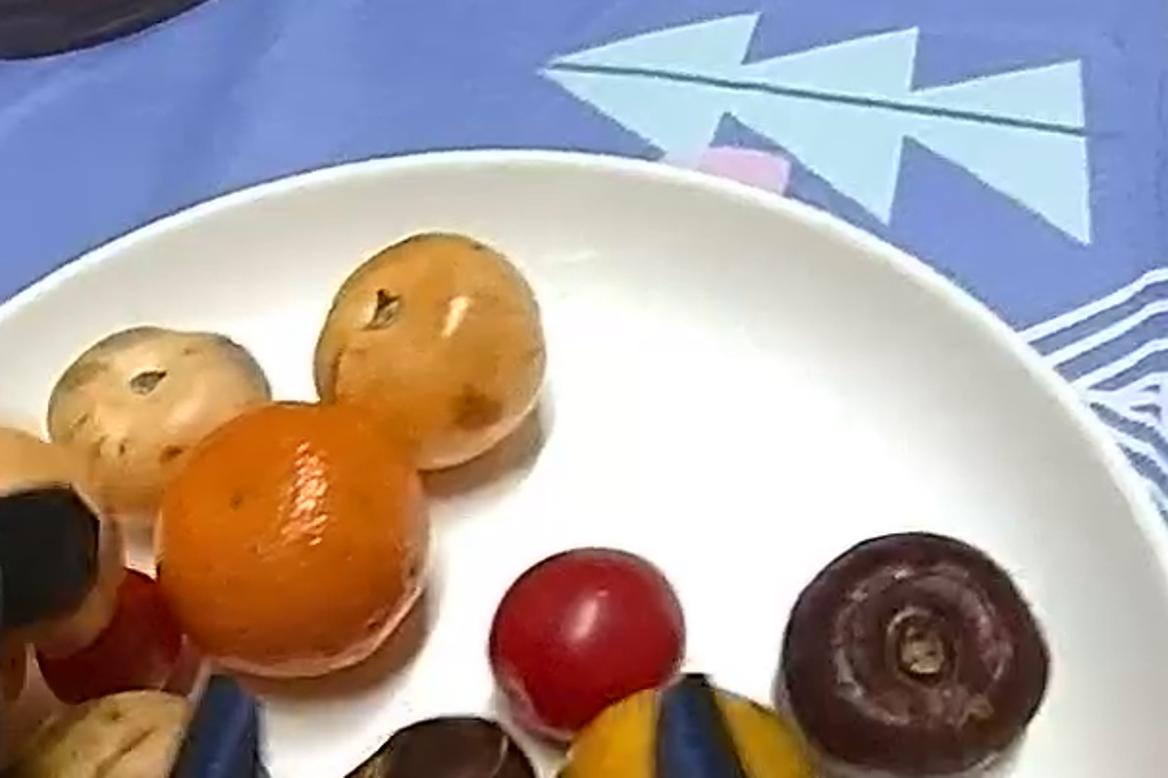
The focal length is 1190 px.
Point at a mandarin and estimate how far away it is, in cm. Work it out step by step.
Pixel: (293, 567)
Edge pixels: (264, 403), (322, 678)
Apparent size = √((322 - 264)² + (678 - 403)²) = 281 px
Physical size ≈ 4.6 cm
Distance from the camera = focal length × physical size / apparent size = 1190 × 4.6 / 281 = 19.5 cm
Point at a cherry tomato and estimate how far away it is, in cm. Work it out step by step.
Pixel: (588, 638)
Edge pixels: (498, 681), (668, 583)
Apparent size = √((668 - 498)² + (681 - 583)²) = 196 px
Physical size ≈ 3.0 cm
Distance from the camera = focal length × physical size / apparent size = 1190 × 3.0 / 196 = 18.2 cm
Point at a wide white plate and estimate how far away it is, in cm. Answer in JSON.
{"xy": [955, 345], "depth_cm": 20.0}
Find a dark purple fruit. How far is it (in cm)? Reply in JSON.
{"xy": [916, 657], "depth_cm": 16.4}
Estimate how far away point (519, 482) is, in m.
0.228
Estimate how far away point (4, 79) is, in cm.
41.5
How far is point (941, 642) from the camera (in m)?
0.165
